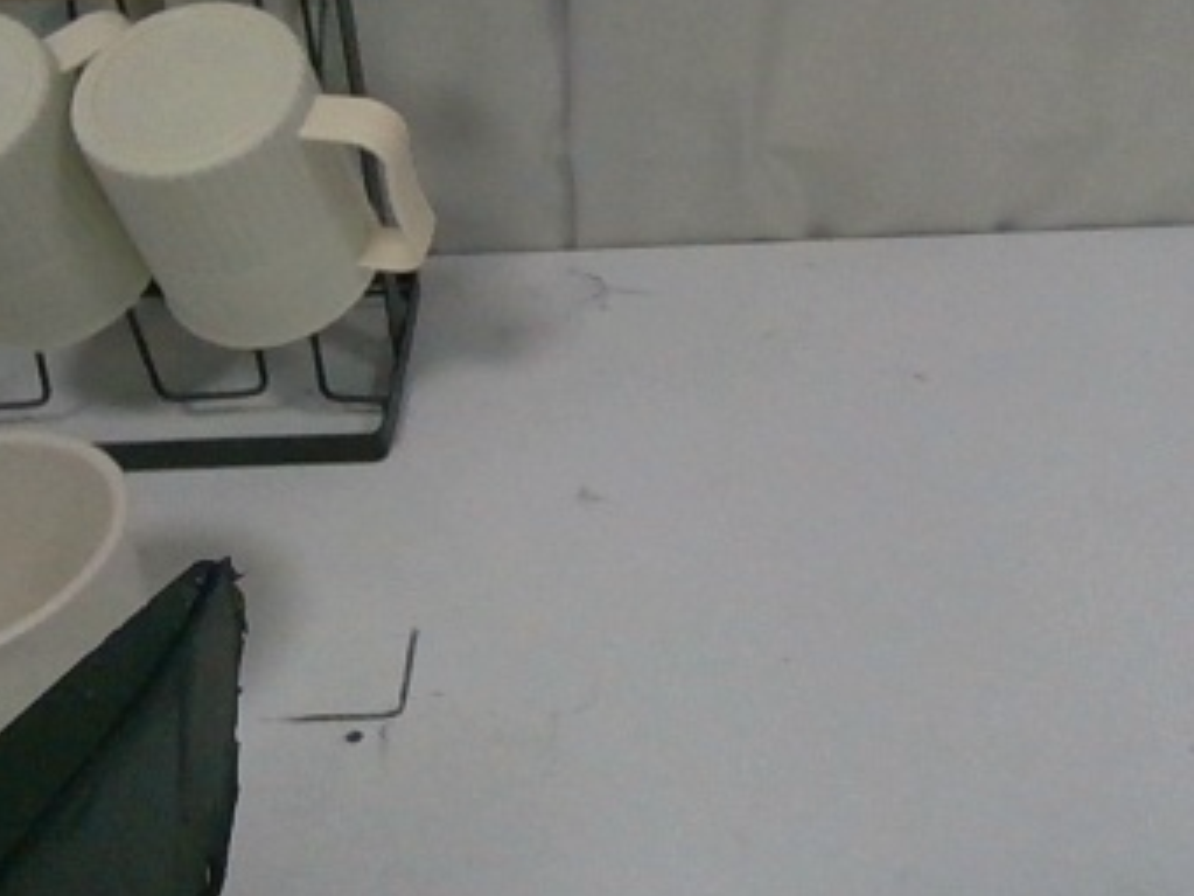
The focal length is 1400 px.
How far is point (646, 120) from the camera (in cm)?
60.4
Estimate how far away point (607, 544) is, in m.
0.482
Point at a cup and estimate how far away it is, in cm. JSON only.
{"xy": [215, 148], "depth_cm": 42.1}
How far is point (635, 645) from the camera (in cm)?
44.1
